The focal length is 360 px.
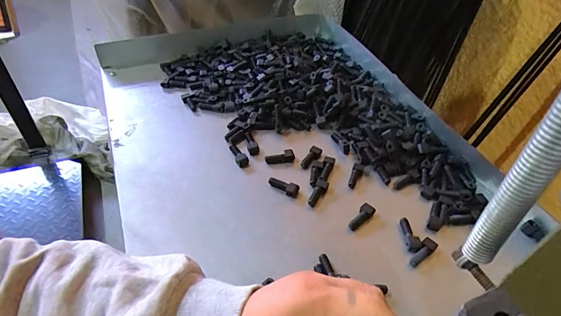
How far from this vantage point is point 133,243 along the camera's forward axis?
13.81 inches

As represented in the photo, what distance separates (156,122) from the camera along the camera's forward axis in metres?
0.48

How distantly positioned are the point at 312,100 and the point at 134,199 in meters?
0.26

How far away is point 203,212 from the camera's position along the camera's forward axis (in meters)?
0.38

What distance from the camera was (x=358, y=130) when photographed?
1.518 feet

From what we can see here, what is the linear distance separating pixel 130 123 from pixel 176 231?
0.20 metres

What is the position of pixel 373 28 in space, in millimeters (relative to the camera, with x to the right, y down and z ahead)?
(259, -362, 1009)

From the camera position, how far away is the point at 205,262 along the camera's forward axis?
34.2cm

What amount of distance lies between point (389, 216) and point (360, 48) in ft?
1.12

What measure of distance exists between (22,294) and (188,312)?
0.392ft

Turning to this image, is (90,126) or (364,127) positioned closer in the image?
(364,127)

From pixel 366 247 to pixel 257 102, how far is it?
24.7cm

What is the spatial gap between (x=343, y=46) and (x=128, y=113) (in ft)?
1.22

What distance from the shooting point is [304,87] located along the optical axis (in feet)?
1.69

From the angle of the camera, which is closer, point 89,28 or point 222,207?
point 222,207

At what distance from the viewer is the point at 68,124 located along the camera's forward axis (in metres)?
1.54

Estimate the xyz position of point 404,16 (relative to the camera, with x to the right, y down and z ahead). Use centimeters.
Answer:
(33.9, -38.5, 98.7)

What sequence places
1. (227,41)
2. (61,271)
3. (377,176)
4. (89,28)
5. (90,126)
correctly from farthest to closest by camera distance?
(89,28)
(90,126)
(227,41)
(377,176)
(61,271)

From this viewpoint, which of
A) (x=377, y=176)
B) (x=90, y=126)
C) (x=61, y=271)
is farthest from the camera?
(x=90, y=126)

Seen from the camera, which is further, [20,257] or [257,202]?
[257,202]

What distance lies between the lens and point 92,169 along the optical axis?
4.487 feet

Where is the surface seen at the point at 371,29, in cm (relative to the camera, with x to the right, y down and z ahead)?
(25.5, -36.0, 101.1)

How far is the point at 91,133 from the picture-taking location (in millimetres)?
1500
